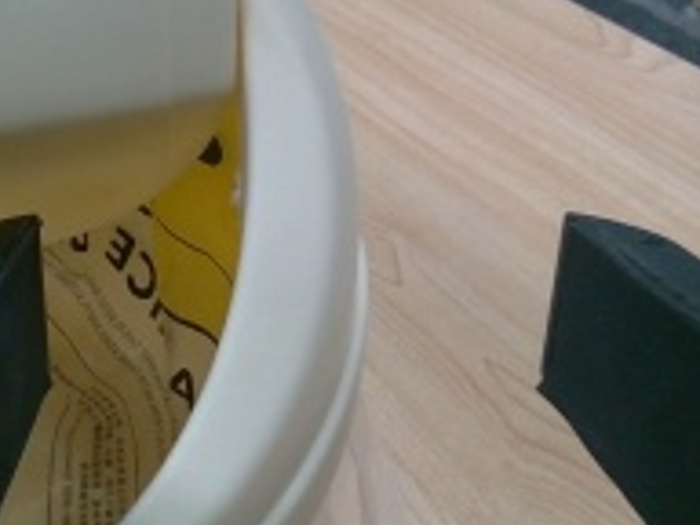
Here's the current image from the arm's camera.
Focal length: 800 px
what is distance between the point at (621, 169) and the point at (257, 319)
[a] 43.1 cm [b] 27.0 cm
b
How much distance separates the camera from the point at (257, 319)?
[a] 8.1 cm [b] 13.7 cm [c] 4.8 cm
a
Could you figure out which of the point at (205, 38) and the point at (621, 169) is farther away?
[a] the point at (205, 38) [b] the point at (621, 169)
b
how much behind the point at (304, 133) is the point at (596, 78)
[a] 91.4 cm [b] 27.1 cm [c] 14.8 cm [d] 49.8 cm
b
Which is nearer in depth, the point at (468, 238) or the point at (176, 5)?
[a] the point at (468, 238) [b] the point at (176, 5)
b
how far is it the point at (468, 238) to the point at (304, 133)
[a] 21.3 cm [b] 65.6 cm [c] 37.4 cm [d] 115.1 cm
a
